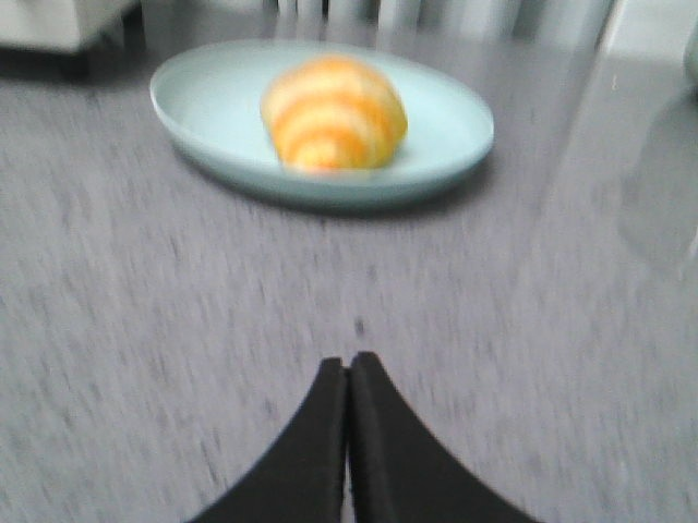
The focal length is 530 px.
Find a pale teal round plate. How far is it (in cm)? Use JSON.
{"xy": [207, 89], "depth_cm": 37.0}
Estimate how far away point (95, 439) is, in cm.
15.7
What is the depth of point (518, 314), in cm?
22.7
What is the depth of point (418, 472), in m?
0.071
